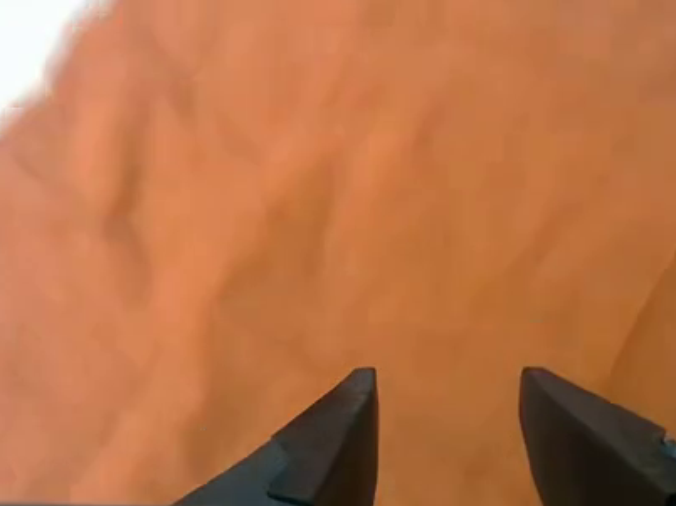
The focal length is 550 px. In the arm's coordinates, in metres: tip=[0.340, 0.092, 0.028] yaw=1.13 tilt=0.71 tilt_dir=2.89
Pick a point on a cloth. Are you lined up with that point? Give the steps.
Cloth: at (449, 192)
Going straight down, the gripper lands at: (460, 424)
Error right in the image ≈ 0.000 m
Error up in the image ≈ 0.066 m
Image right, in the arm's axes = (cos(yaw), sin(yaw)) = (cos(1.13), sin(1.13)) = (0.427, 0.904)
Image up, in the arm's axes = (-sin(yaw), cos(yaw)) = (-0.904, 0.427)
Move = error right × image right + error up × image up = 0.000 × (0.427, 0.904) + 0.066 × (-0.904, 0.427) = (-0.060, 0.028) m
Target = tip + move = (0.340, 0.092) + (-0.060, 0.028) = (0.280, 0.120) m
Length of the move = √((-0.060)² + 0.028²) = 0.066 m
Lined up (within 0.02 m)? 0.066 ≥ 0.02, so no
